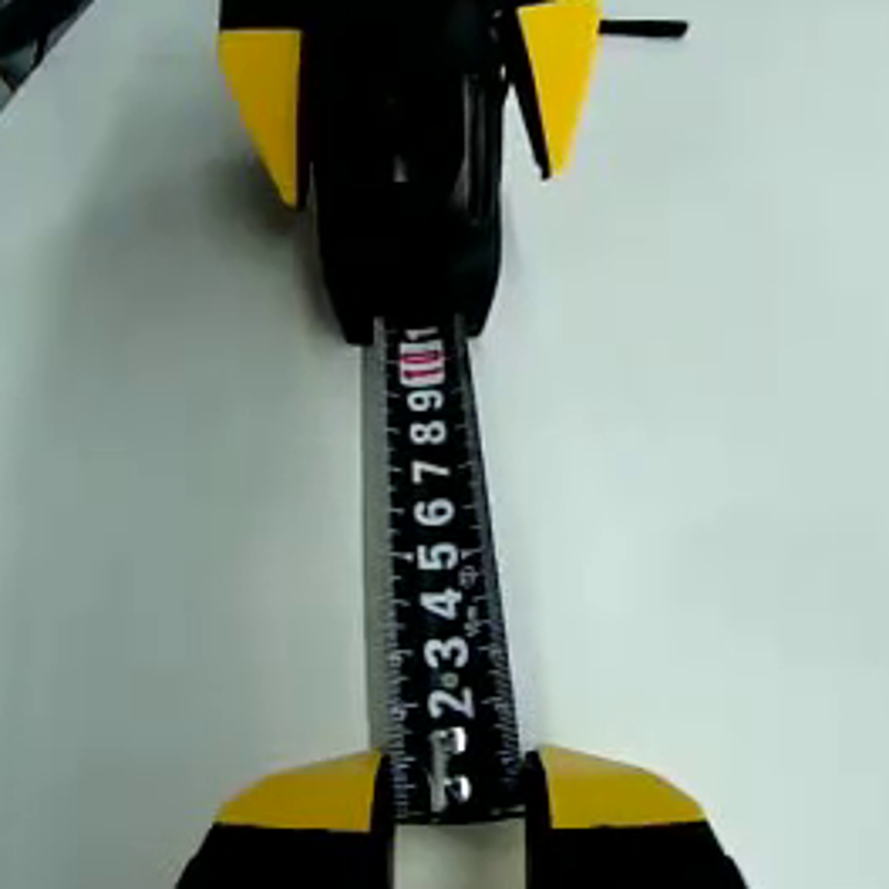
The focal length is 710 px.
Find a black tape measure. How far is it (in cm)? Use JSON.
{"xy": [449, 732], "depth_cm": 11.8}
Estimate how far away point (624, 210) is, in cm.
21.4
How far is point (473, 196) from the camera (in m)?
0.153
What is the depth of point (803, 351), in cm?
18.2
